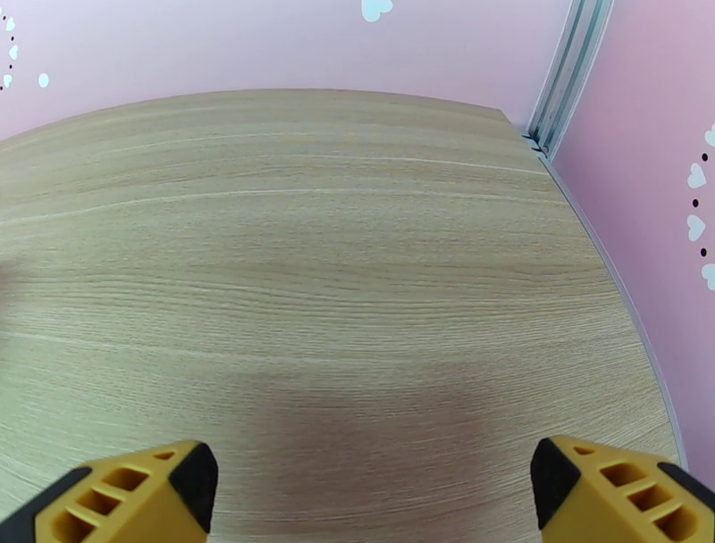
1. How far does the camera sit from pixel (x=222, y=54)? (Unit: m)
Estimated at 0.334 meters.
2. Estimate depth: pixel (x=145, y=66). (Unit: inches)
That's 12.5 inches.
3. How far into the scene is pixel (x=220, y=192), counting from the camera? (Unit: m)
Looks like 0.255 meters.
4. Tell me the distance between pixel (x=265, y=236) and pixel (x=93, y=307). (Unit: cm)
~12.4 centimeters
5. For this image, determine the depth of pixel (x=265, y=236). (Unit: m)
Roughly 0.233 meters from the viewpoint.
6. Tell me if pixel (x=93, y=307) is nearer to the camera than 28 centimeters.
Yes.
